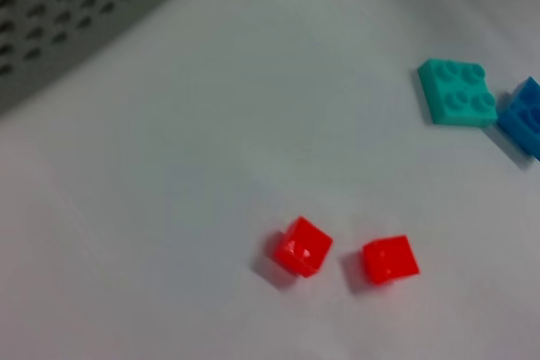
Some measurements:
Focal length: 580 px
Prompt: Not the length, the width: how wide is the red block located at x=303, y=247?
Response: roughly 1.8 centimeters

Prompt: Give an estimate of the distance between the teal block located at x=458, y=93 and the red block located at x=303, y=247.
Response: roughly 12.1 centimeters

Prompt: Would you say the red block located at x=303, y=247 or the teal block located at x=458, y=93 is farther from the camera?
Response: the teal block

